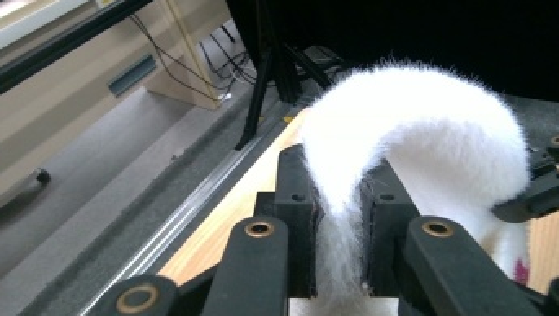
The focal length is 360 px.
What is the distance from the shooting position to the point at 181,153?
60.61 inches

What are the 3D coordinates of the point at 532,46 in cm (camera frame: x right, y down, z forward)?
(77.0, -34.0, 103.7)

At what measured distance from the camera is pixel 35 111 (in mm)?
1136

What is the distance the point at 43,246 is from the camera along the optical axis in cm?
137.3

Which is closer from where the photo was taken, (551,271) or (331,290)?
(331,290)

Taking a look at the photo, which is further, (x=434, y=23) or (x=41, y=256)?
(x=41, y=256)

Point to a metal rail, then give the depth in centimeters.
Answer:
(191, 209), 130.5 centimeters

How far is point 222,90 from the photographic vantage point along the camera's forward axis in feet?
5.858

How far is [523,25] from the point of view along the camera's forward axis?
1011 mm

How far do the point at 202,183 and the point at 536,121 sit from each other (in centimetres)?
121.5

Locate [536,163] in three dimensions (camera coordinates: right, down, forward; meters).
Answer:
(0.144, 0.003, 0.192)

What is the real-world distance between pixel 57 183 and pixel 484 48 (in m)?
1.796

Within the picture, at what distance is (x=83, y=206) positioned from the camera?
1.468 metres

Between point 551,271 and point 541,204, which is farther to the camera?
point 551,271

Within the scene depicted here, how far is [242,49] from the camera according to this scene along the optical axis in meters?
2.033

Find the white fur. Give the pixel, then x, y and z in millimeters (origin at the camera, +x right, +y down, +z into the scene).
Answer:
(338,243), at (14, 21, 86)

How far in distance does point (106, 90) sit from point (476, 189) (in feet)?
4.435

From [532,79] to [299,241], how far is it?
4.396ft

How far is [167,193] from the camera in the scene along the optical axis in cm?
140.5
